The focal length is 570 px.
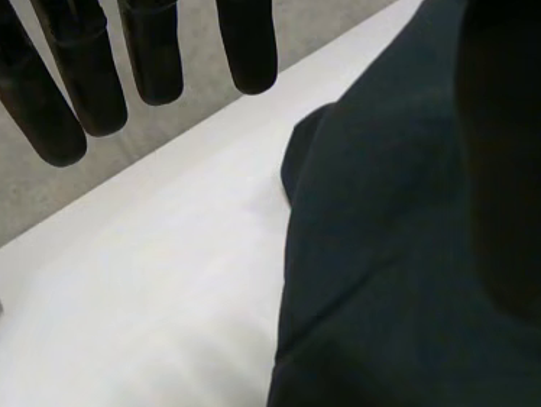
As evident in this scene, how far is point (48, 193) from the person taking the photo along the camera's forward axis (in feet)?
2.330

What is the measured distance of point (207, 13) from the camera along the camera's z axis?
773 millimetres

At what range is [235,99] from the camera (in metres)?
0.820

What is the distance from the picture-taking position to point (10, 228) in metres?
0.694

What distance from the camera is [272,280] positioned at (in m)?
0.377
